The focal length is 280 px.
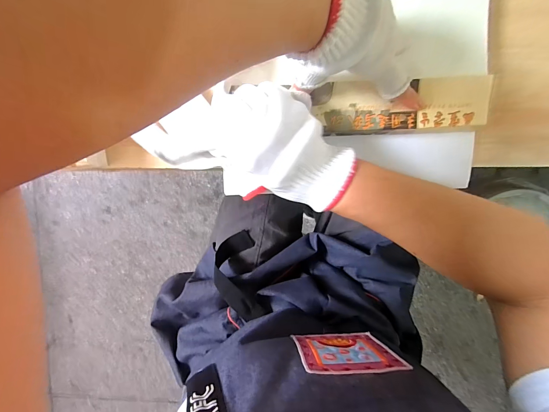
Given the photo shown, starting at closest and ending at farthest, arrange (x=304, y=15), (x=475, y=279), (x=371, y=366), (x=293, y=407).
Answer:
(x=304, y=15) < (x=293, y=407) < (x=371, y=366) < (x=475, y=279)

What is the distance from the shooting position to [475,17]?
28.4 cm

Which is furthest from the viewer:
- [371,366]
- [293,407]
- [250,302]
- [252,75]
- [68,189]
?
[68,189]

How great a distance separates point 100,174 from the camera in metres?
1.118

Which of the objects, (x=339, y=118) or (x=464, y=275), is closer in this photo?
(x=464, y=275)

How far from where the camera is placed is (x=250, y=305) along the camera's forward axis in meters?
0.407

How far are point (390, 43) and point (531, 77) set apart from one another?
7.41 inches

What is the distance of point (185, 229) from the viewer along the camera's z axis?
1152 millimetres

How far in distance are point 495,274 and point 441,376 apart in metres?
1.310

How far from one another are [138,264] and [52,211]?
43.0 cm

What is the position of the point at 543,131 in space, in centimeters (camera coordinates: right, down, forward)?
(27.9, -7.8, 31.5)

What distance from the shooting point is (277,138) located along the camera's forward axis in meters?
0.232

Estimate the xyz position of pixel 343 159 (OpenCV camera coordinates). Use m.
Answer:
(0.060, -0.041, 0.256)

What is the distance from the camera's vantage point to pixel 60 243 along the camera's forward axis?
1172 millimetres

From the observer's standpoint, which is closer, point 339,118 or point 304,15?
point 304,15

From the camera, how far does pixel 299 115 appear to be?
241mm

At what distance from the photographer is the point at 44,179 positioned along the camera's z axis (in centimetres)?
110.3

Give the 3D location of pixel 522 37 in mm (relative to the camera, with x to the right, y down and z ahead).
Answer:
(248, -170, 303)

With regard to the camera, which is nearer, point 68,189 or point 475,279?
point 475,279

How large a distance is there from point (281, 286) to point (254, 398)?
0.761 ft

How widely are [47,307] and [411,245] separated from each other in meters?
1.479

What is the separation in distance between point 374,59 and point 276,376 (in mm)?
251

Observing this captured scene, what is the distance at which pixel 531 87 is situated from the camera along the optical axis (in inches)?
12.09
